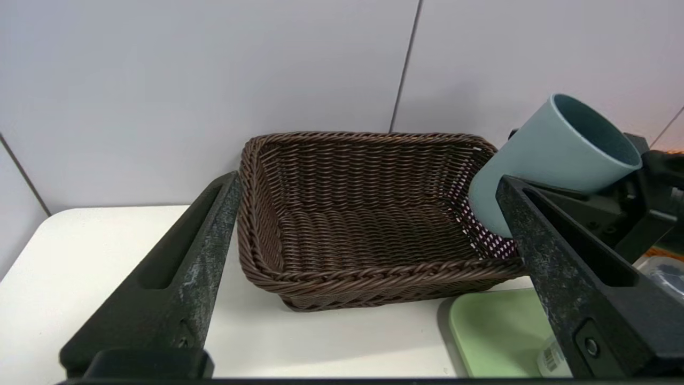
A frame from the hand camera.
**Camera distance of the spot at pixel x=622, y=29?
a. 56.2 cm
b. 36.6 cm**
b. 36.6 cm

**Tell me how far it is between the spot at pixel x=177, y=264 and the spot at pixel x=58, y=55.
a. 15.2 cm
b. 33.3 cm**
b. 33.3 cm

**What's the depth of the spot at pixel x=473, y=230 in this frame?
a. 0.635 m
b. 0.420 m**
b. 0.420 m

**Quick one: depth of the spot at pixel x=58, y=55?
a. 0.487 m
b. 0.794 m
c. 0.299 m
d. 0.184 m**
c. 0.299 m

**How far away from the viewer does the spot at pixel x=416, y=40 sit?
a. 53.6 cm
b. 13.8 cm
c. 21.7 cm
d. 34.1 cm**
d. 34.1 cm

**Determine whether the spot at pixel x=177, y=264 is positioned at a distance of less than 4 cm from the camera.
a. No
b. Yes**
a. No

